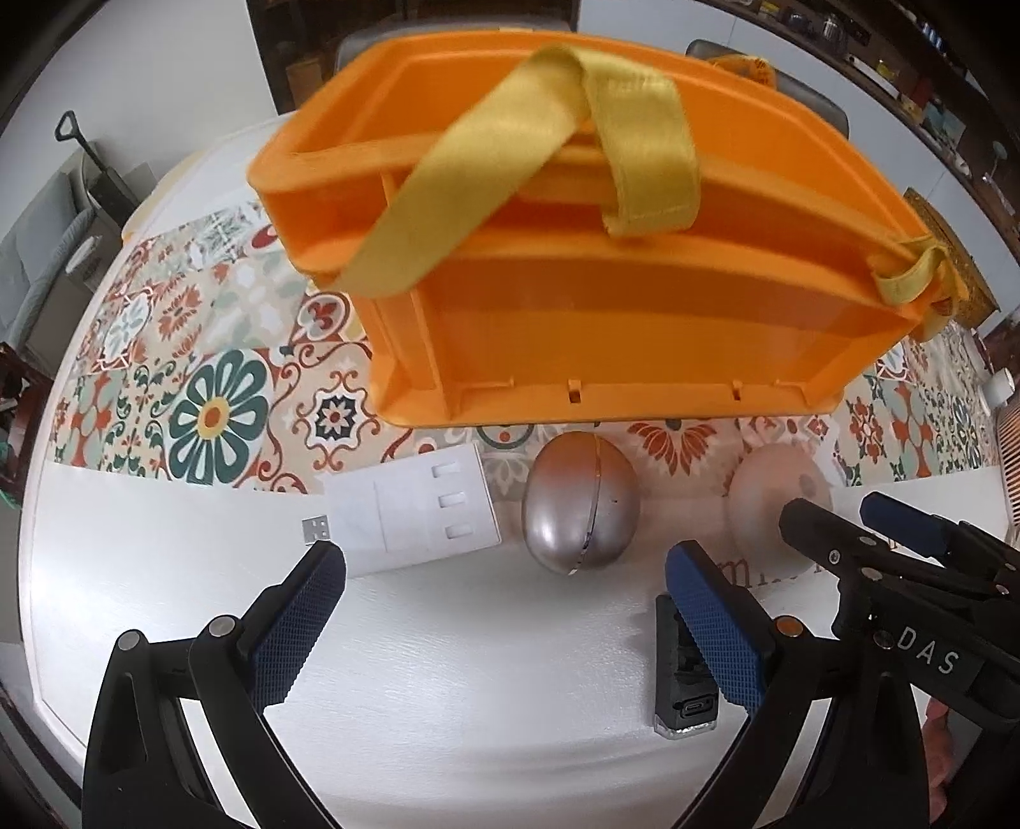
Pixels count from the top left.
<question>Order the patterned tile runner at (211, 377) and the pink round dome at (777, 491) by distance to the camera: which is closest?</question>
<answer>That would be the pink round dome.</answer>
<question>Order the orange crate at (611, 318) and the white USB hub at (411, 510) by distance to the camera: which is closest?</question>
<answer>That would be the orange crate.</answer>
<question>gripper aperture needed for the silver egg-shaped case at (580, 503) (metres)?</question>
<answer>About 0.051m across.</answer>
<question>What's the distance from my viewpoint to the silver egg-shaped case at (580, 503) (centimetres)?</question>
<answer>About 15.6cm.</answer>
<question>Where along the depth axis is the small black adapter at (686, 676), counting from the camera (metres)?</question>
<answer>I'd estimate 0.135m.</answer>
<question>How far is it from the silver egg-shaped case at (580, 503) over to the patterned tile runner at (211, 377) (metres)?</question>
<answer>Looks like 0.246m.</answer>
